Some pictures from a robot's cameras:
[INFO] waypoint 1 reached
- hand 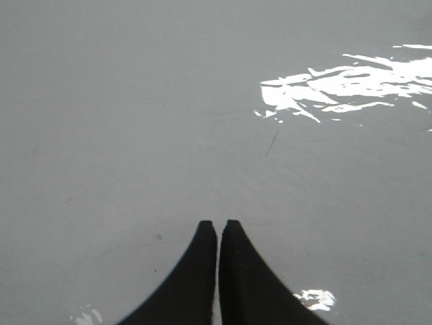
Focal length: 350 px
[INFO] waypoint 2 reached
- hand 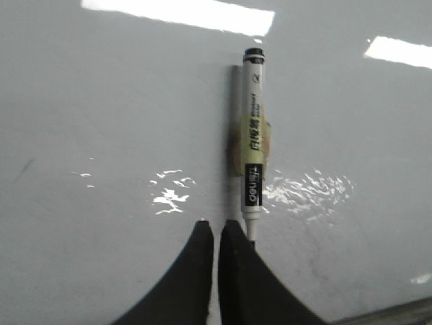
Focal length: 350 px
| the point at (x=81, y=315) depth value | 0.209 meters |
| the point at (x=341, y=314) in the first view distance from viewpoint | 0.175 meters |
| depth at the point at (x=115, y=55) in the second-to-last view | 0.246 meters |
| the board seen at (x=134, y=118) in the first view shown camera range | 0.227 meters |
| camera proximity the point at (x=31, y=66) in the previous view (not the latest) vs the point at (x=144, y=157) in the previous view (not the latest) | the point at (x=144, y=157) in the previous view (not the latest) |
